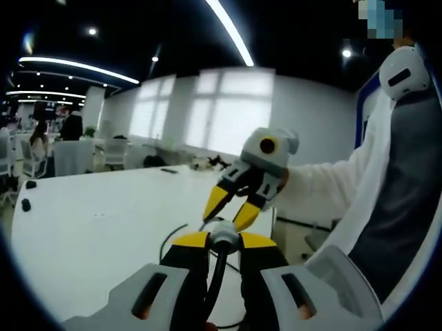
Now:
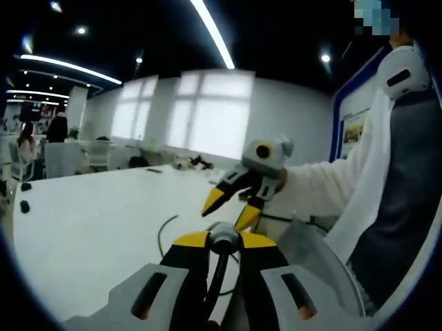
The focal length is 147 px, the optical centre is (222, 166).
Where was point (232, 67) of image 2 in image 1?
[251, 64]
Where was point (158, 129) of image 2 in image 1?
[177, 129]
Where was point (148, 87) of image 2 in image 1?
[166, 86]
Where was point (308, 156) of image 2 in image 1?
[331, 158]
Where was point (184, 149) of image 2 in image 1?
[203, 149]
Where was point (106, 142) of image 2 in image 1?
[122, 141]
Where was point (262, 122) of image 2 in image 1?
[284, 121]
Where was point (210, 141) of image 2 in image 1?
[231, 141]
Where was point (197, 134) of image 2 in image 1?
[216, 134]
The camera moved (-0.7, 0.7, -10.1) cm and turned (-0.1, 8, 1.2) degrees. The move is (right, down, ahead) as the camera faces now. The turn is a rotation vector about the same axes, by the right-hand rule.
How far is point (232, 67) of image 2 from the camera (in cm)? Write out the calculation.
In image 1: (251, 64)
Lens distortion: too large to triangulate
Depth by eye ≈ 214.9 cm
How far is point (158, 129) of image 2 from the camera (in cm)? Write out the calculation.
In image 1: (177, 129)
Lens distortion: too large to triangulate
Depth by eye ≈ 291.0 cm
